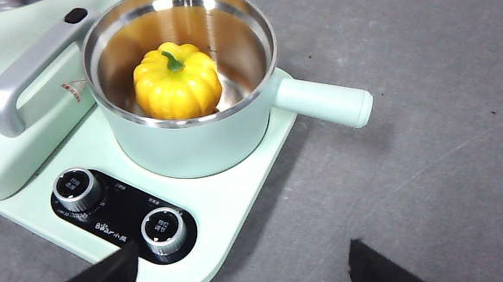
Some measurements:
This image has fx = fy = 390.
How far should I advance the hand so its fingertips are level with the yellow ribbed pumpkin at (176,79)? 9.7 in along the approach axis.
Sideways move to line up with the yellow ribbed pumpkin at (176,79), please. Just about 2.3 in left.
Should the gripper go up or down in the onboard camera view so it's aimed squarely at the yellow ribbed pumpkin at (176,79)? Nudge it up.
